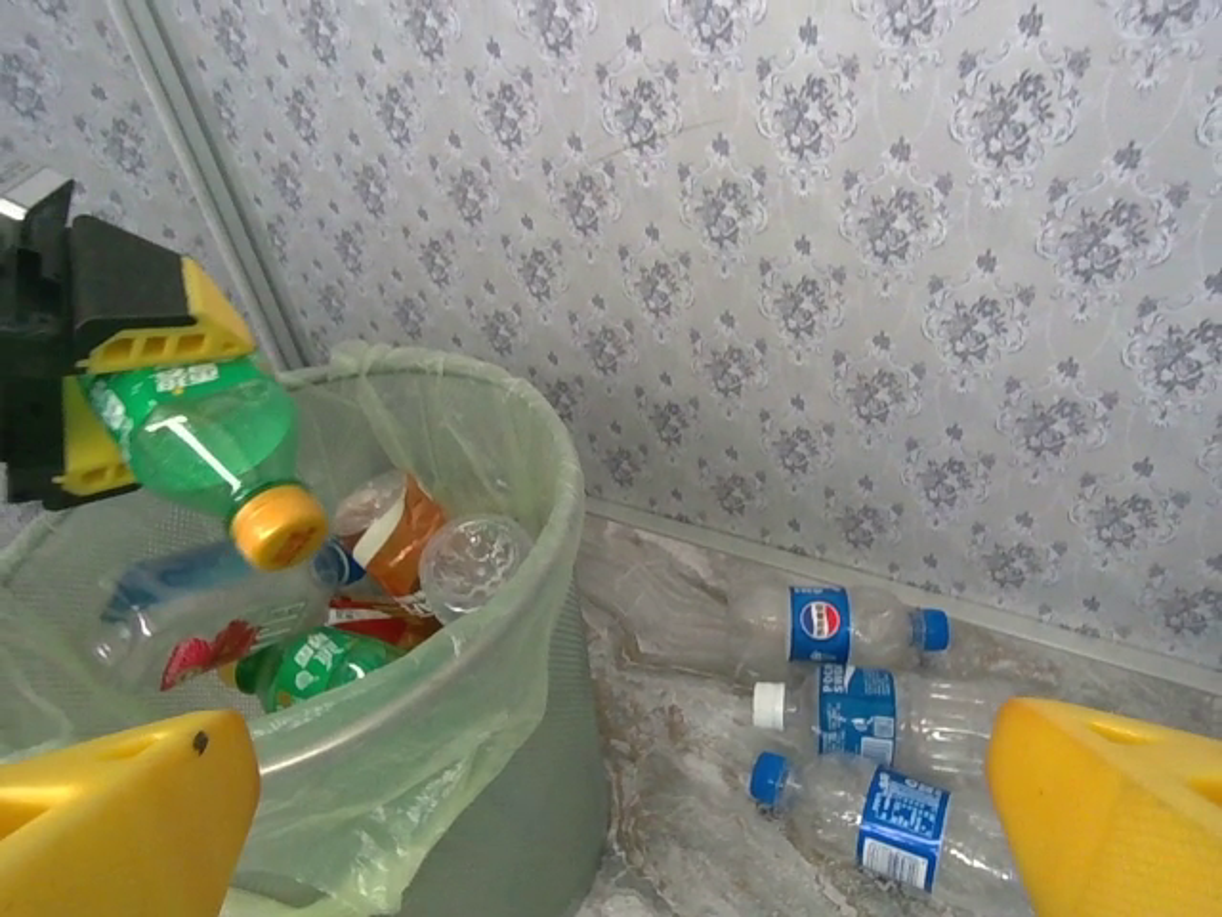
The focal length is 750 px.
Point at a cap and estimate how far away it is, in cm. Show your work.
Location: (277, 530)
Endpoints: (261, 492), (296, 562)
Size in the image = sqrt((296 - 261)**2 + (562 - 492)**2) = 78 px
Physical size ~ 2.9 cm
Depth = focal length * physical size / size in the image = 750 * 2.9 / 78 = 27.9 cm
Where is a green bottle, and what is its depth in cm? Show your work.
Location: (319, 660)
Endpoints: (241, 690), (374, 639)
Size in the image = sqrt((374 - 241)**2 + (690 - 639)**2) = 142 px
Physical size ~ 7.3 cm
Depth = focal length * physical size / size in the image = 750 * 7.3 / 142 = 38.6 cm
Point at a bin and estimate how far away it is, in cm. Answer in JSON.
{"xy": [434, 788], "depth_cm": 26.1}
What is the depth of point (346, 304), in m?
0.801
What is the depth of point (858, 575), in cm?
64.8
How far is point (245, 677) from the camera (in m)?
0.392
